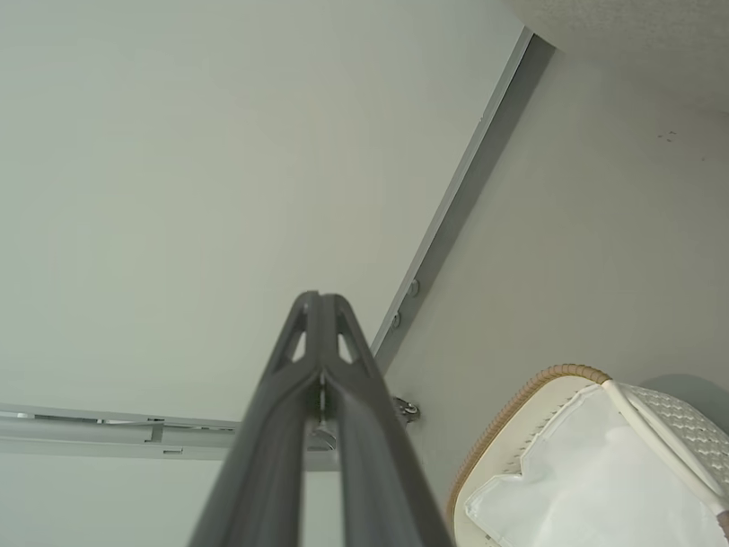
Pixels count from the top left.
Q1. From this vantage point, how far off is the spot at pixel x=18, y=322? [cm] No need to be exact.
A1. 71

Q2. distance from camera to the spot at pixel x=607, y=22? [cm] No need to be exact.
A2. 29

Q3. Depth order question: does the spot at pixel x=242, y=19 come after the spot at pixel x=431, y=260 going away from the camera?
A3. No

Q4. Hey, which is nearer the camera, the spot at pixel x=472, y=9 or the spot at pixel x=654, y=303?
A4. spot at pixel x=654, y=303

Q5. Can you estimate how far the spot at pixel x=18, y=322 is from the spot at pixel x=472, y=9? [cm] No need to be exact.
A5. 90

